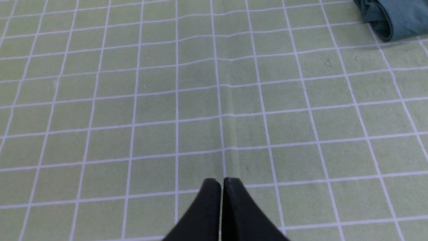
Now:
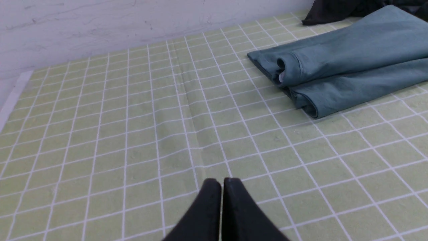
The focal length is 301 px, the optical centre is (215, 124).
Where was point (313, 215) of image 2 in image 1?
[353, 171]
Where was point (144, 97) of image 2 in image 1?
out of view
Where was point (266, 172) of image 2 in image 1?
[306, 107]
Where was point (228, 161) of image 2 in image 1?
[261, 84]
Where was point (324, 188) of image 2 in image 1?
[375, 140]
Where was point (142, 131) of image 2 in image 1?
[161, 24]
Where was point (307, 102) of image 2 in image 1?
[382, 17]
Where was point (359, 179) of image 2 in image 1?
[421, 136]
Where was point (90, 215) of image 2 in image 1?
[95, 123]
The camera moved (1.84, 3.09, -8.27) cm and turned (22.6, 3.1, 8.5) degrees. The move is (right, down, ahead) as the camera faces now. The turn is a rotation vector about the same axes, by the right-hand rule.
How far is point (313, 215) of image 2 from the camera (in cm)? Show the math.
Match in image 1: (353, 171)
Lens distortion: small
Corrected for the turn = (353, 171) rotated by (-22.6, -3.1, -8.5) degrees = (367, 280)
Shift in y = 280 - 215 = 65 px
Pixels from centre = 280 - 124 = 156 px
Depth = (focal length · move down - pixels from centre · move ahead) / shift = (301 · 3.09 - 156 · (-8.27)) / 65 = (930.09 - (-1290.12)) / 65 = 2220.21 / 65 = 34.2 cm
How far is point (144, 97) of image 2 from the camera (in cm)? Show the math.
Match in image 1: out of view, so can't triangulate
Depth ≈ 56.9 cm
